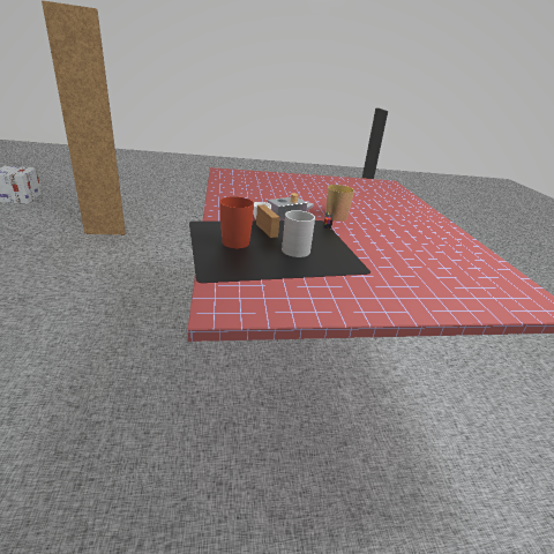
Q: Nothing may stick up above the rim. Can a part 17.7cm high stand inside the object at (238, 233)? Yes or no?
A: No
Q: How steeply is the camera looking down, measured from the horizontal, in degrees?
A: 30 degrees
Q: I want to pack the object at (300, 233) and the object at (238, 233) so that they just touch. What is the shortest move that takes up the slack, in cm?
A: 7.7cm
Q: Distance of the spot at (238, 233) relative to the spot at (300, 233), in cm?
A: 14.9cm
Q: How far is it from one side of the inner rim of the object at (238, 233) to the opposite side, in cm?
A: 7.7cm
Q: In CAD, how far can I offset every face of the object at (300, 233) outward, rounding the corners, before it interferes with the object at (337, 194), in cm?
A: 20.7cm
